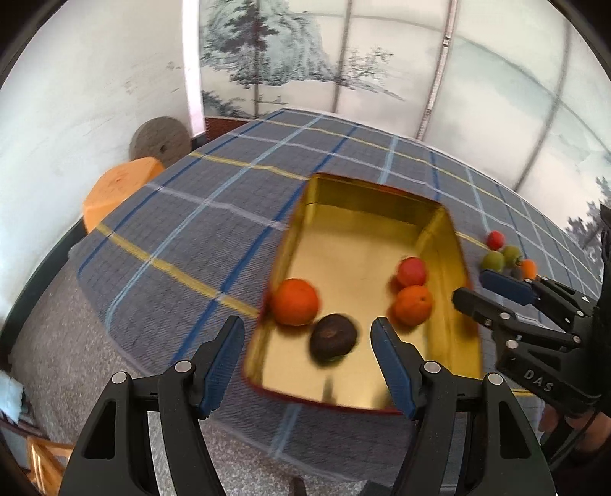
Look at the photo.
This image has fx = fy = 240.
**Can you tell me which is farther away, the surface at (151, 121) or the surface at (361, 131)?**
the surface at (151, 121)

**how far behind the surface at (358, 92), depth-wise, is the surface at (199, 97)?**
36.7 cm

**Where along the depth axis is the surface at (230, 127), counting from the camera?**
136.2 cm

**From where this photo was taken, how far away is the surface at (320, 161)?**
37.7 cm

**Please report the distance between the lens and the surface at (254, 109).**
119.9 cm

